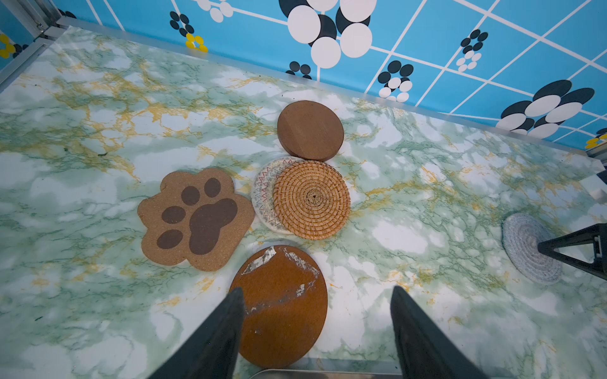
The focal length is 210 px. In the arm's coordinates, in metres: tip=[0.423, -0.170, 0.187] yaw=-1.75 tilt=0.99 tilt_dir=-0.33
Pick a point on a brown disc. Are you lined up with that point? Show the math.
Brown disc: pixel (282, 315)
Spot straight below the gripper: (279, 300)
Error right in the image ≈ 0.003 m
Error up in the image ≈ -0.013 m
Image right, in the arm's axes = (cos(yaw), sin(yaw)) = (cos(-1.75), sin(-1.75)) = (-0.178, -0.984)
Image up, in the arm's axes = (-sin(yaw), cos(yaw)) = (0.984, -0.178)
Move = error right · image right + error up · image up = 0.003 · (-0.178, -0.984) + (-0.013) · (0.984, -0.178) = (-0.013, -0.001) m
Target = tip + move = (0.423, -0.170) + (-0.013, -0.001) = (0.410, -0.171) m
Length of the move = √((-0.013)² + (-0.001)²) = 0.013 m
Lined up (within 0.02 m)? 0.013 < 0.02, so yes
